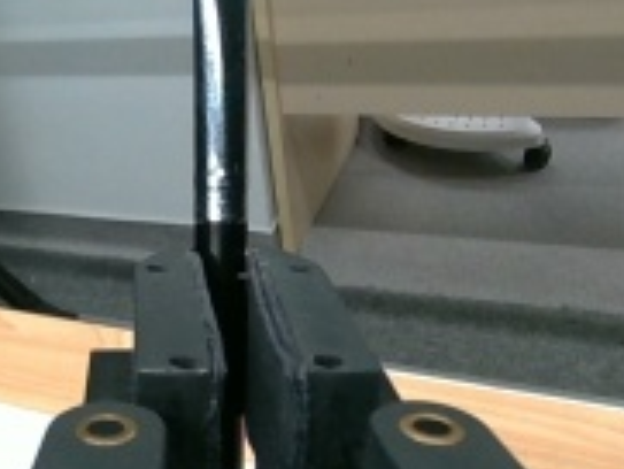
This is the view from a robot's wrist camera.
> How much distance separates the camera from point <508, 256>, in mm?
Around 1584 mm.
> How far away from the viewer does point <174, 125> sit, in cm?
149.6 cm or so.
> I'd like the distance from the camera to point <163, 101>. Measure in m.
About 1.469 m.
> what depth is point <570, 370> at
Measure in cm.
Roughly 129.9 cm from the viewpoint.
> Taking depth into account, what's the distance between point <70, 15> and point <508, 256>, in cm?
Roughly 98.4 cm in a straight line.
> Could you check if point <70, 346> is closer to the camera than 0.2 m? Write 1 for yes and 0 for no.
0
